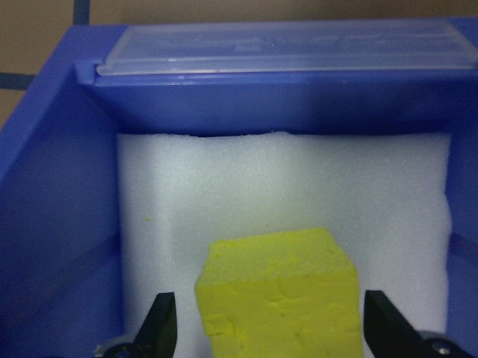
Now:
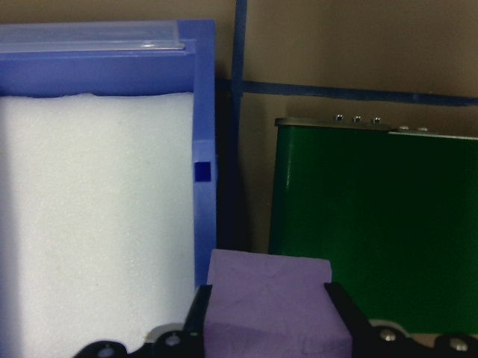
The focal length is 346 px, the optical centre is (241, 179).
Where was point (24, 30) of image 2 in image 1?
[209, 32]
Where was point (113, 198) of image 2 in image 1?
hidden
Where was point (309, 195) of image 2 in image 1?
out of view
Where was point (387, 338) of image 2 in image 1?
on the gripper
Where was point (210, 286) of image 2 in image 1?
on the gripper
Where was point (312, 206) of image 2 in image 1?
out of view
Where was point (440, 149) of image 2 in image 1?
out of view
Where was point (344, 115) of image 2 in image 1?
out of view
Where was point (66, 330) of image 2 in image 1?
out of view
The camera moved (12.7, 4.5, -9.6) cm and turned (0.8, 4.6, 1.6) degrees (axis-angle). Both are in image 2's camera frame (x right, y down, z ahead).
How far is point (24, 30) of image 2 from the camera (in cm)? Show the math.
In image 1: (209, 32)
Lens distortion: small
Without the rotation = (209, 32) rotated by (-0.8, -4.6, -1.6) degrees = (177, 37)
Disparity in x = 177 − 24 = 153 px
Pixels from centre = 177 − 241 = -64 px
Depth = (focal length × move right − pixels from centre × move ahead) / disparity = (346 × 12.7 − (-64) × (-9.6)) / 153 = (4394.2 − 614.4) / 153 = 3779.8 / 153 = 24.7 cm
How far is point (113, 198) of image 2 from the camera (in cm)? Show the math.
In image 1: hidden, so can't triangulate
Estimated depth ≈ 28.0 cm
